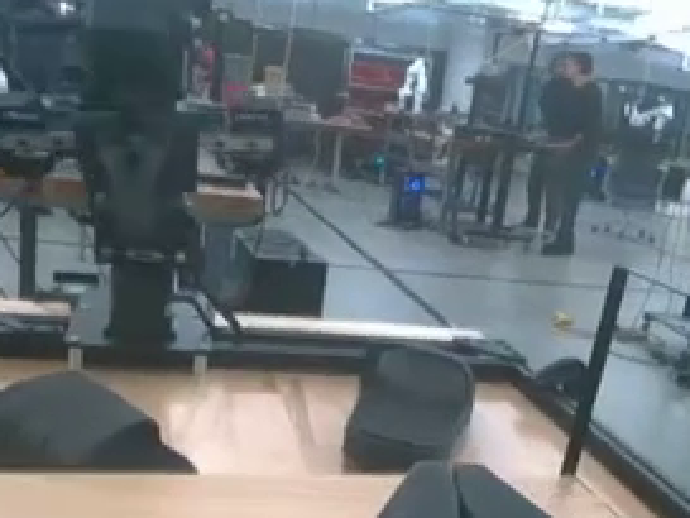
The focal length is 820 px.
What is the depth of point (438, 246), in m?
4.496
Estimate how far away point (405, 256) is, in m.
4.462
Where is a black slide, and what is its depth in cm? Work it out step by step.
Location: (415, 392)
Opposite edges: (360, 398), (464, 431)
Span in pixels = sqrt((464 - 360)**2 + (431 - 398)**2) = 109 px
True span ~ 8.5 cm
Depth = focal length * true span / span in pixels = 820 * 8.5 / 109 = 63.9 cm
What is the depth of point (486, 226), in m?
4.468
